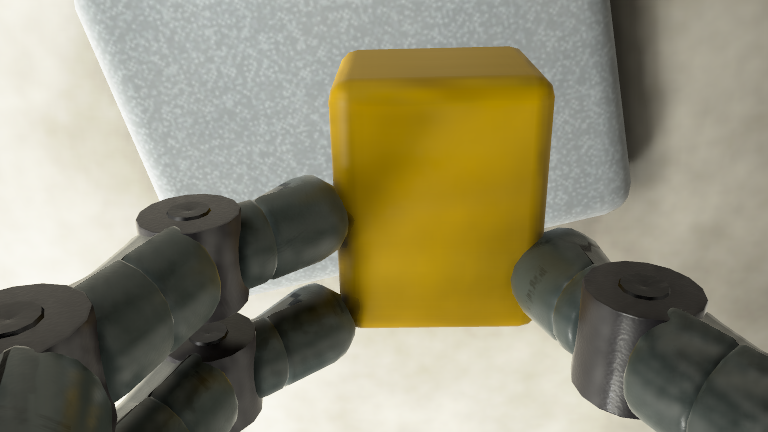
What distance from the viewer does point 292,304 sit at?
0.125 metres

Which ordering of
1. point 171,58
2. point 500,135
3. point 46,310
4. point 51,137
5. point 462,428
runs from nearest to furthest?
point 46,310, point 500,135, point 171,58, point 51,137, point 462,428

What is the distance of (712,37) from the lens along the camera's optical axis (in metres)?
0.288

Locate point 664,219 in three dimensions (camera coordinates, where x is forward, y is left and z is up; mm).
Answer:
(324, -138, -2)

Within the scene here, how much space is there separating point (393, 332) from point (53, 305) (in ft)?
0.930

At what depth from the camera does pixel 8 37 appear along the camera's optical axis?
289 millimetres

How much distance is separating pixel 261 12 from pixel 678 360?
212mm

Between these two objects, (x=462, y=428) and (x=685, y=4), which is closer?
(x=685, y=4)

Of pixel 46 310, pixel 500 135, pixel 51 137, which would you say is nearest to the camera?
pixel 46 310

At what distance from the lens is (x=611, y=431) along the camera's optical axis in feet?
1.249

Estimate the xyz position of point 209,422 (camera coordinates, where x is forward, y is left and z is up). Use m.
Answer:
(0.102, 0.027, -0.032)

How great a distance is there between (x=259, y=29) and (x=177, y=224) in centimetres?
17.6

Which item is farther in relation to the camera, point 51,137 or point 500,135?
point 51,137

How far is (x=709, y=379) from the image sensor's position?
86 millimetres

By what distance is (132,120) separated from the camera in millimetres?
276

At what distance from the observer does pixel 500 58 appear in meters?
0.124

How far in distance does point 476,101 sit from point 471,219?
2.2 centimetres

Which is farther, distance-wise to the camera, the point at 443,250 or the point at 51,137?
the point at 51,137

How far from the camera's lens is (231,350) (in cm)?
10.9

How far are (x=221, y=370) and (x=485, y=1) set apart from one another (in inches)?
7.59

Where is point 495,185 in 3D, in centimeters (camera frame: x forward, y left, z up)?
(11.6, -2.0, 0.5)

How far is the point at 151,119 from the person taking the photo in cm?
27.4
